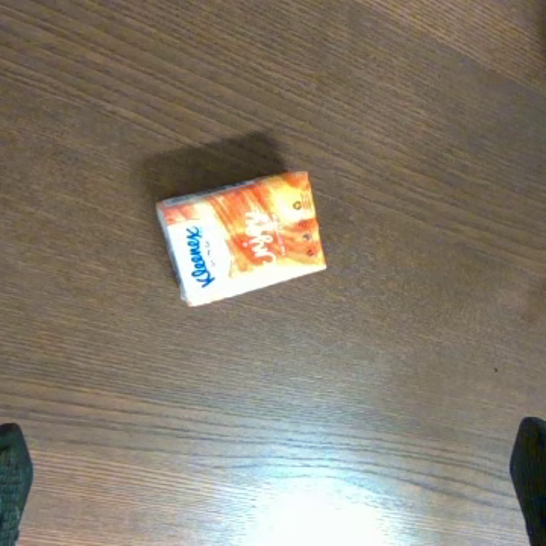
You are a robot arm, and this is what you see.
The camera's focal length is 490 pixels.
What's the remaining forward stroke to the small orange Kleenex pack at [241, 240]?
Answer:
~15.3 cm
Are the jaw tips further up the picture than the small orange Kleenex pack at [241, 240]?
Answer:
No
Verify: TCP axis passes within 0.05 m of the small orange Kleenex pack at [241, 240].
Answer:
Yes
